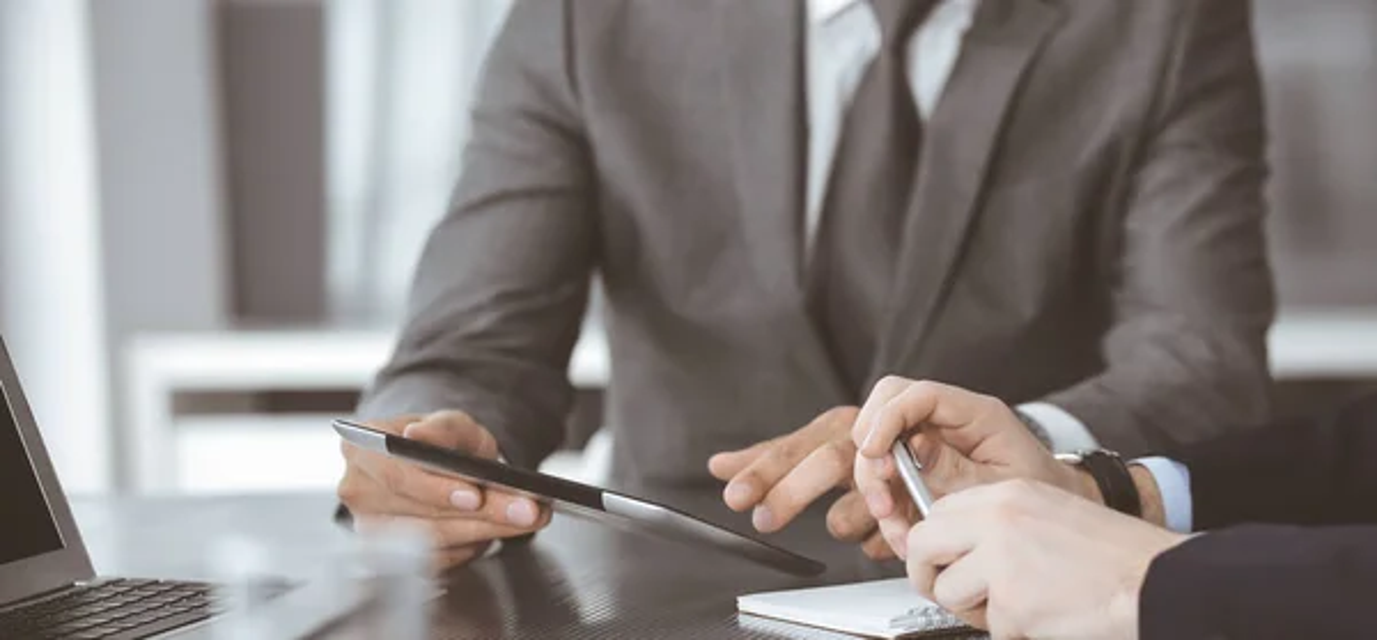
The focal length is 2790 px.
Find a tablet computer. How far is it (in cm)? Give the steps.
Pixel: (579, 498)
Opposite edges: (336, 430), (822, 567)
Apparent size = sqrt((822 - 336)^2 + (567 - 430)^2) = 505 px
Actual size ≈ 23.5 cm
Depth = focal length * actual size / apparent size = 2790 * 23.5 / 505 = 129.8 cm
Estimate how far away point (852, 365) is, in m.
1.787
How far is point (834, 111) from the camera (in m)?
1.779
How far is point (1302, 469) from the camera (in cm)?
145.7
